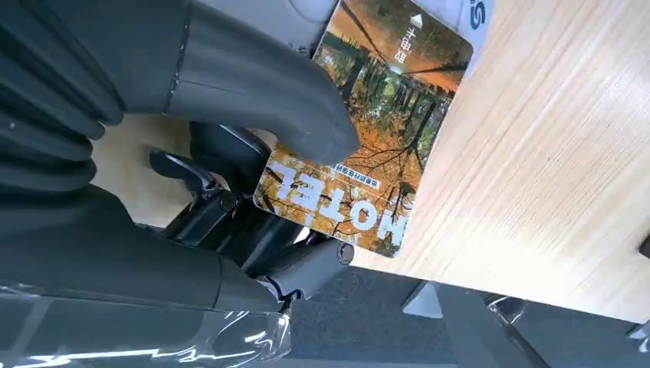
What distance is the surface at <467, 188> from the camera at?
Options: 21 centimetres | 11 centimetres
21 centimetres

The surface at <467, 188> from the surface at <122, 168>, distance?
Options: 11 centimetres | 19 centimetres | 6 centimetres | 3 centimetres
19 centimetres

which one closer to camera, the surface at <631, 287> or the surface at <554, 24>?
Options: the surface at <554, 24> | the surface at <631, 287>
the surface at <554, 24>

From this vantage point, how far off is the surface at <122, 168>?
Options: 5 centimetres | 9 centimetres | 15 centimetres | 3 centimetres
15 centimetres

What distance separates the surface at <585, 184> from the camera?
Options: 16 centimetres | 25 centimetres | 10 centimetres
25 centimetres

How far apart are the surface at <631, 287> and the surface at <585, 184> in real space, point to point?
Options: 21 centimetres | 14 centimetres
21 centimetres

